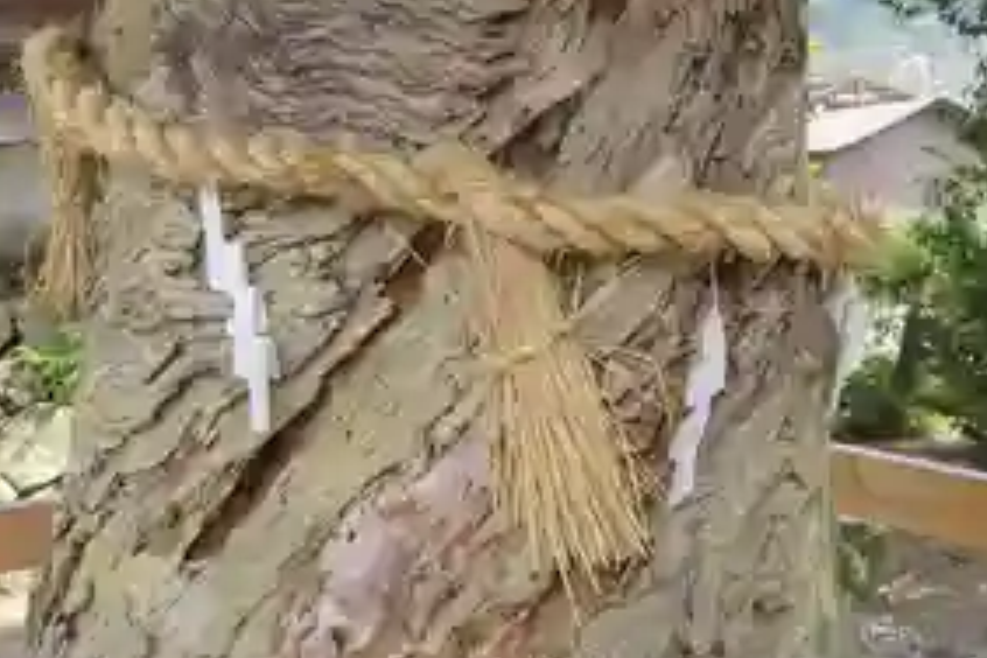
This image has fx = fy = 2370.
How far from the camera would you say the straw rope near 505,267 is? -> 326 cm
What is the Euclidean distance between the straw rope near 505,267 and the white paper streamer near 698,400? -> 37 cm
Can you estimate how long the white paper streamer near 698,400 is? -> 33 cm
